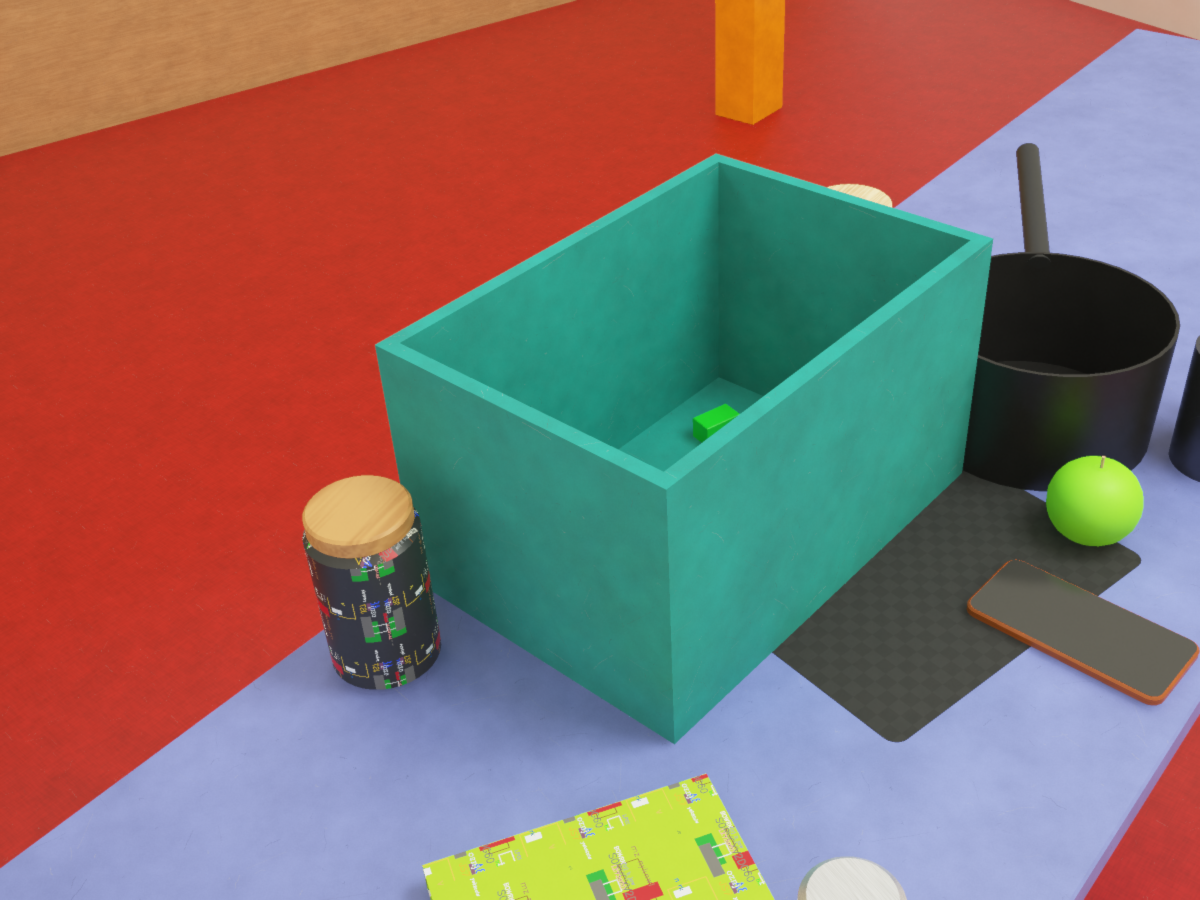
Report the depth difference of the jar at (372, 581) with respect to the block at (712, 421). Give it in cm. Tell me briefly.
Roughly -26.9 centimeters.
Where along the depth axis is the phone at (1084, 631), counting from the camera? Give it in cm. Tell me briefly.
Close to 96.0 centimeters.
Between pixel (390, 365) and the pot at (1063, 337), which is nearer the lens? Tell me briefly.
The nearer one is pixel (390, 365).
